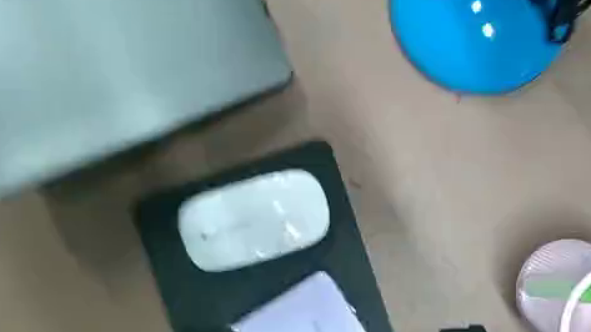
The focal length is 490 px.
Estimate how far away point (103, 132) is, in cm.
30.1
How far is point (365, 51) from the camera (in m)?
0.37
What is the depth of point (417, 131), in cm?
37.3
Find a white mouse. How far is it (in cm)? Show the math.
Location: (259, 219)
Endpoints: (183, 241), (326, 200)
Size in pixels = √((326 − 183)² + (241 − 200)²) = 149 px
Real size ≈ 10.9 cm
Depth = focal length × real size ÷ size in pixels = 490 × 10.9 ÷ 149 = 35.8 cm
